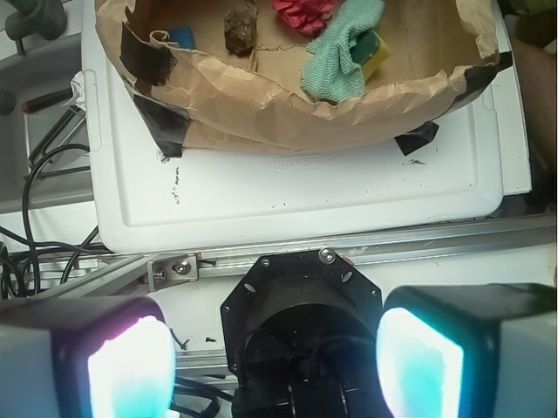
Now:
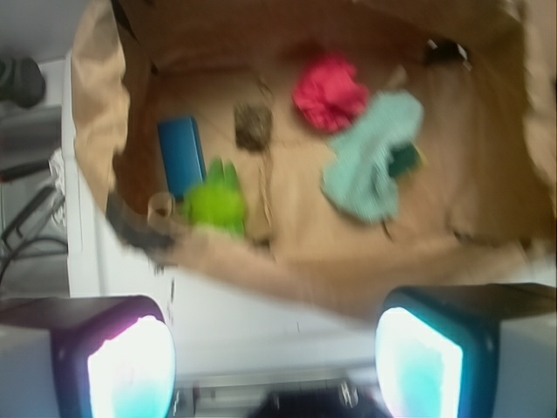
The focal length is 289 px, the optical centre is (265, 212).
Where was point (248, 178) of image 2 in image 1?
hidden
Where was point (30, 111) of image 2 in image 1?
[54, 41]
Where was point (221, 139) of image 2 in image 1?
[214, 47]
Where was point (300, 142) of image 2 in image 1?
[283, 50]
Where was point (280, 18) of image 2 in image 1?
out of view
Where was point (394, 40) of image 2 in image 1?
out of view
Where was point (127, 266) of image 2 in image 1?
[136, 156]
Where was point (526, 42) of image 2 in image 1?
out of view
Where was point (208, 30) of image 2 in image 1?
out of view
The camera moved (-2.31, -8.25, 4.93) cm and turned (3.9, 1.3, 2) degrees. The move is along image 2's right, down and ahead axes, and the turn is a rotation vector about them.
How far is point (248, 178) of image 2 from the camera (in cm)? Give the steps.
Match in image 1: hidden, so can't triangulate
Depth ~ 23.3 cm
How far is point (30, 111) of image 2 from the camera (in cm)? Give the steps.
Match in image 1: (54, 41)
Lens distortion: too large to triangulate
Depth ~ 33.6 cm
